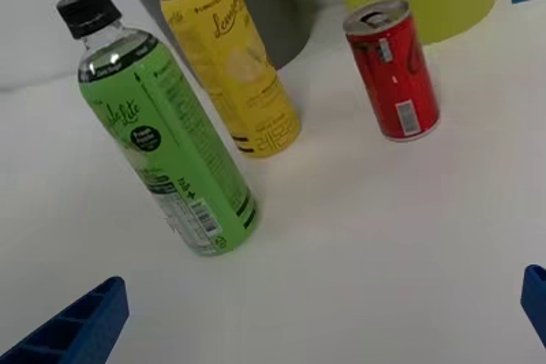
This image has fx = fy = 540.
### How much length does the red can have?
111 mm

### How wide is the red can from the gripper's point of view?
48 mm

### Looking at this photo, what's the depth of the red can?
391 mm

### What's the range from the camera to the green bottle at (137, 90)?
328 mm

